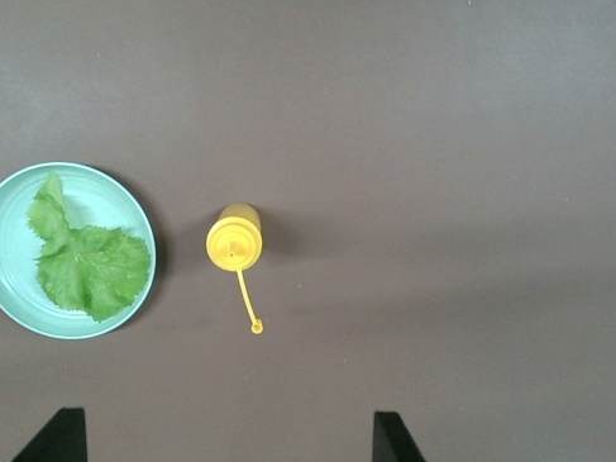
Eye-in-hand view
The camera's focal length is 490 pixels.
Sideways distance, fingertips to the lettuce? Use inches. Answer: 7.1 inches to the left
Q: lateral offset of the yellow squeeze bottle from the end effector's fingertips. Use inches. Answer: 0.6 inches to the left
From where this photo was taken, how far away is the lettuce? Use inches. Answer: 21.6 inches
